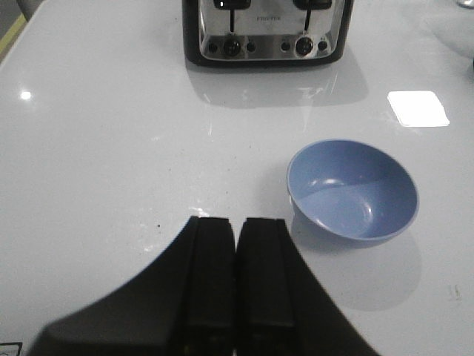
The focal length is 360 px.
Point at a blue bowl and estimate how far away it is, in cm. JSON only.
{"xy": [352, 190], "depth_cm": 43.6}
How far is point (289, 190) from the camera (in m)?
0.372
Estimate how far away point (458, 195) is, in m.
0.443
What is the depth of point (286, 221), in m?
0.415
